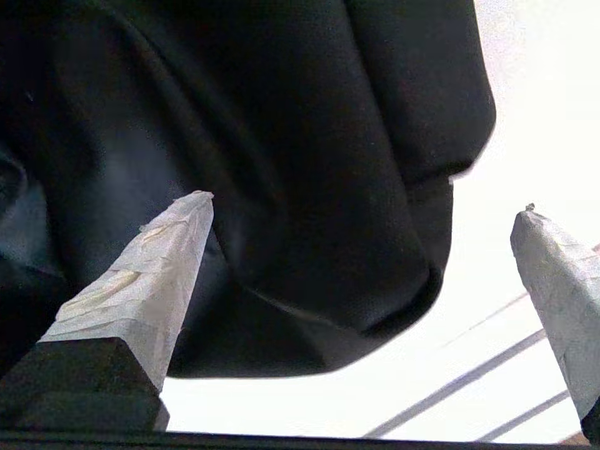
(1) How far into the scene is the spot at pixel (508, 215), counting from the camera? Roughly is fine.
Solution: 9 inches
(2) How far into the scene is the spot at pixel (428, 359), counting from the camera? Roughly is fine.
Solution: 10 inches
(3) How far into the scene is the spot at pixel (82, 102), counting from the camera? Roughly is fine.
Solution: 6 inches
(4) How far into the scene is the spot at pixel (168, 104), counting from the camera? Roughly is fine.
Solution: 6 inches
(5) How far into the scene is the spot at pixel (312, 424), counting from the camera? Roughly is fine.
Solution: 11 inches
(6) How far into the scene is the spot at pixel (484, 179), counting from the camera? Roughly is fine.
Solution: 9 inches
